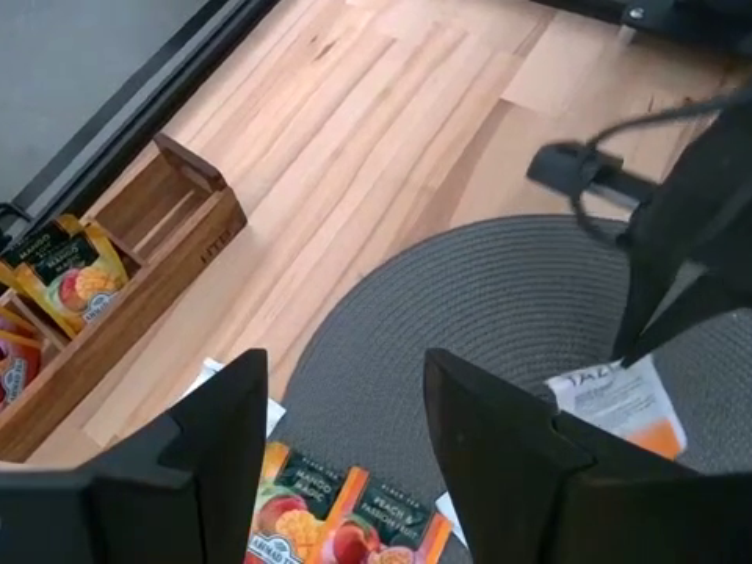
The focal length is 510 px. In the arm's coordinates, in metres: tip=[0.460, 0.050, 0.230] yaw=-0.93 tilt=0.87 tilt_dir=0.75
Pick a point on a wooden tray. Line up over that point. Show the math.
Wooden tray: pixel (169, 216)
Going straight down, the gripper lands at: (366, 499)
Gap right in the image ~ -0.145 m
Gap up in the image ~ 0.212 m
Image right, in the arm's axes = (cos(yaw), sin(yaw)) = (cos(-0.93), sin(-0.93)) = (0.598, -0.802)
Image up, in the arm's axes = (-sin(yaw), cos(yaw)) = (0.802, 0.598)
Move = gap right * image right + gap up * image up = -0.145 * (0.598, -0.802) + 0.212 * (0.802, 0.598) = (0.083, 0.243) m
Goal = tip + move = (0.460, 0.050) + (0.083, 0.243) = (0.543, 0.293) m
Distance to move = sqrt(0.083**2 + 0.243**2) = 0.257 m
Already lined up (within 0.02 m)? 0.257 >= 0.02, so no
